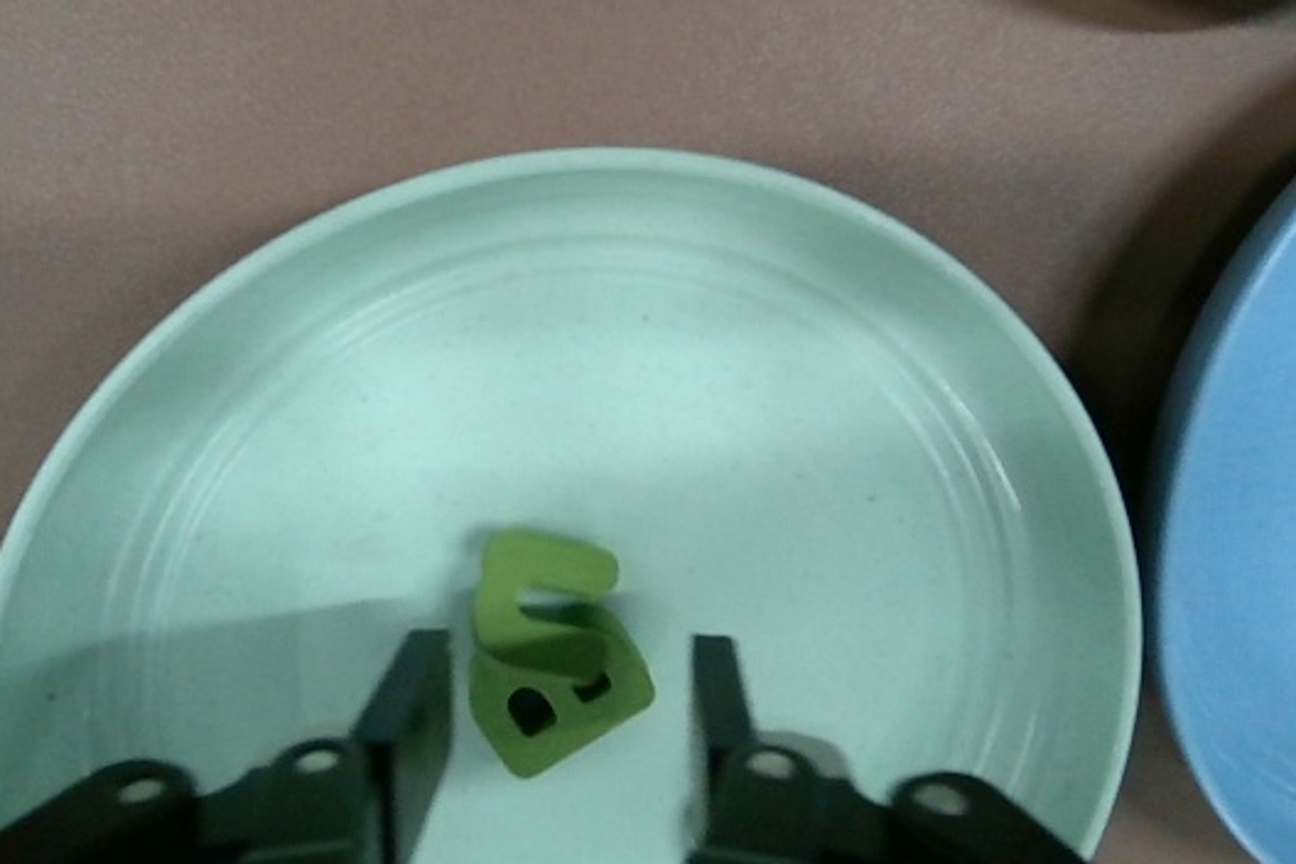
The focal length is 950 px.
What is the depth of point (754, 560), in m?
0.178
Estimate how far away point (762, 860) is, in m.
0.092
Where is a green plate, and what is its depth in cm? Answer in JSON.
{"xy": [700, 366], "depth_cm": 16.9}
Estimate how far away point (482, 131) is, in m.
0.161
